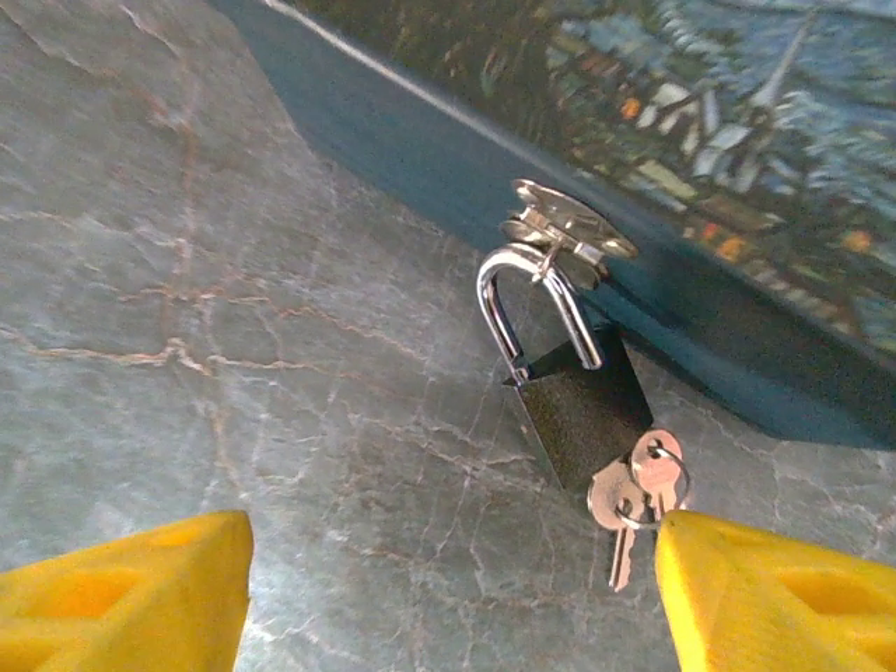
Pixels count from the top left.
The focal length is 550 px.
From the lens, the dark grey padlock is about 13 centimetres away.
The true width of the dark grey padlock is 3 centimetres.
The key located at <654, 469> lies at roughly 14 centimetres from the camera.
